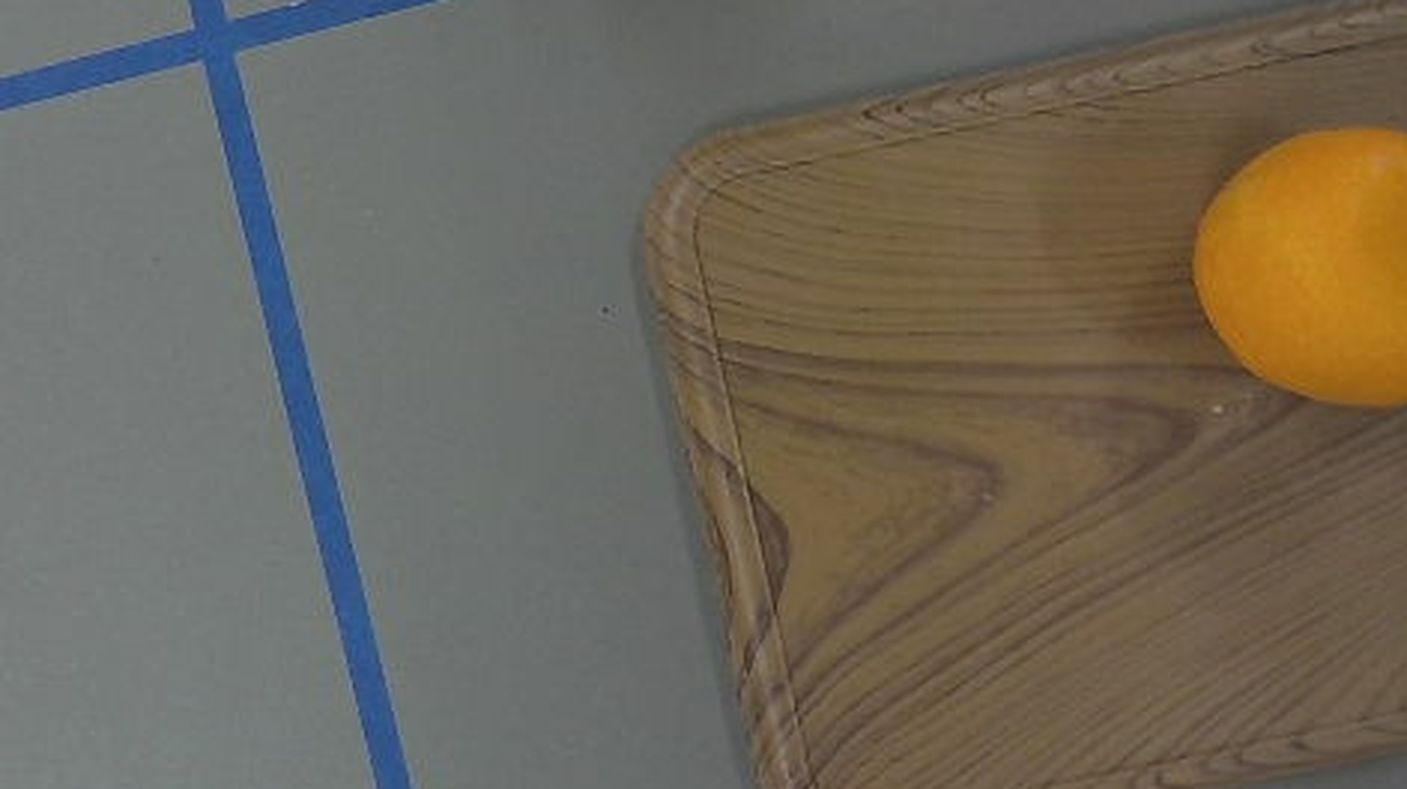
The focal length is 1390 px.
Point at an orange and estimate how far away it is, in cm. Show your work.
Position in the image: (1348, 270)
Opposite edges: (1347, 130), (1347, 404)
Size in pixels = 404 - 130 = 274 px
Actual size ≈ 7.2 cm
Depth = focal length × actual size / size in pixels = 1390 × 7.2 / 274 = 36.5 cm
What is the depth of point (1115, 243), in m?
0.407
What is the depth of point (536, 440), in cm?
42.3
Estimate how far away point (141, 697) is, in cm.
42.4
